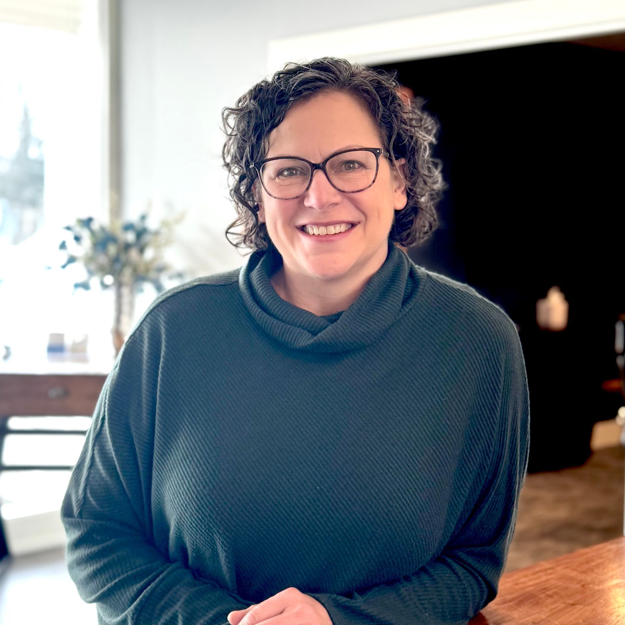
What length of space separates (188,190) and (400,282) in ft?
7.97

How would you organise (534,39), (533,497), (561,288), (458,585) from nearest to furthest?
(458,585) < (534,39) < (533,497) < (561,288)

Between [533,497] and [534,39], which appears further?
[533,497]

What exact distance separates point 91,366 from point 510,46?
2059mm

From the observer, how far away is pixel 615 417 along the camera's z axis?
566 centimetres

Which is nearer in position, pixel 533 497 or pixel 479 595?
pixel 479 595

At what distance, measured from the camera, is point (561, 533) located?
3676 mm

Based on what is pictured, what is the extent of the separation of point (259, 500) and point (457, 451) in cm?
29

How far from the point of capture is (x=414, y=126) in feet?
4.01

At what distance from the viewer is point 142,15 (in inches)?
136

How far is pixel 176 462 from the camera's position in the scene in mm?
1074

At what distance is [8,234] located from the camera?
11.6 ft

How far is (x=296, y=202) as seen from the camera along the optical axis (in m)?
1.11

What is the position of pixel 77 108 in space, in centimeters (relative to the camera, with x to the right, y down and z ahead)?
(-116, -100, 361)

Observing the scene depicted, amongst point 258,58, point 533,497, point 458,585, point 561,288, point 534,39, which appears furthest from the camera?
point 561,288

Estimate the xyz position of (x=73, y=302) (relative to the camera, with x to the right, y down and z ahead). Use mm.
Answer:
(-1188, -49, 3645)

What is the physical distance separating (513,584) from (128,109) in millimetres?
3046

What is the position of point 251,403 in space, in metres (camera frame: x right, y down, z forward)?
(-0.09, 0.13, 1.07)

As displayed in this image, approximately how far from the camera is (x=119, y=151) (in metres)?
3.60

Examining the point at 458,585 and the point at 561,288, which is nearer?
the point at 458,585

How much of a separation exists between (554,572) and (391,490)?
13.2 inches

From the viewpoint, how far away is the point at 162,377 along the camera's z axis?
110cm

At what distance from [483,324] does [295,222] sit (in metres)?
0.33
